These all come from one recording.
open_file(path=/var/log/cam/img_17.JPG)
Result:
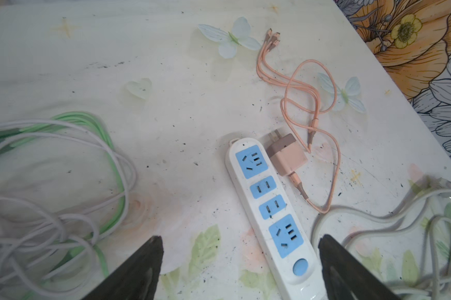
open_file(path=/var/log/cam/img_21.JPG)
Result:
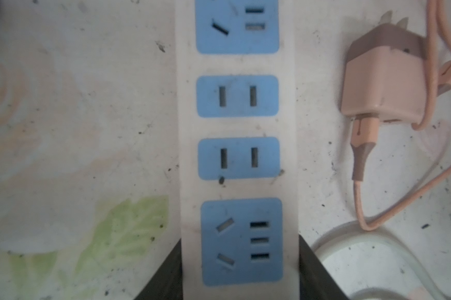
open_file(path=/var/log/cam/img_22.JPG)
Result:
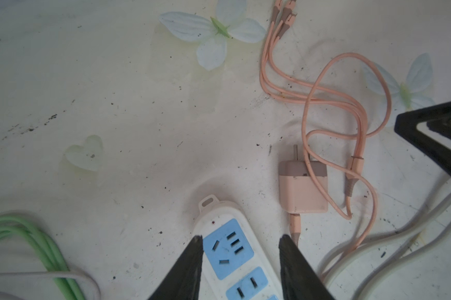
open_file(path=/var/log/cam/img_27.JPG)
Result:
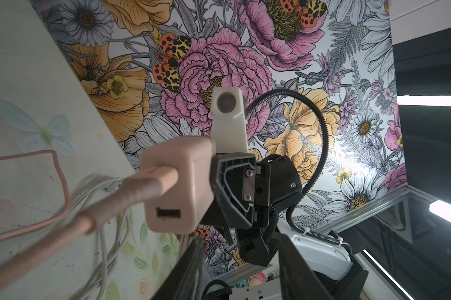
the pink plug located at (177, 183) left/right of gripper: left
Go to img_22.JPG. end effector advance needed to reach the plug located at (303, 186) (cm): 6.7
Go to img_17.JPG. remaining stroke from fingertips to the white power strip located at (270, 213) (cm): 9.0
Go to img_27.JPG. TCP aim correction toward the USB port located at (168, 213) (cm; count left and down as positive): [3.4, -2.5]
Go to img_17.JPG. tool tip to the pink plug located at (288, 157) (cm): 16.4
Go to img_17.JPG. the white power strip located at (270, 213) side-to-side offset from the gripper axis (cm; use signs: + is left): -3.6
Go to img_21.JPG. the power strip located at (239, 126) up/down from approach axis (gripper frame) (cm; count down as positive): -6.2
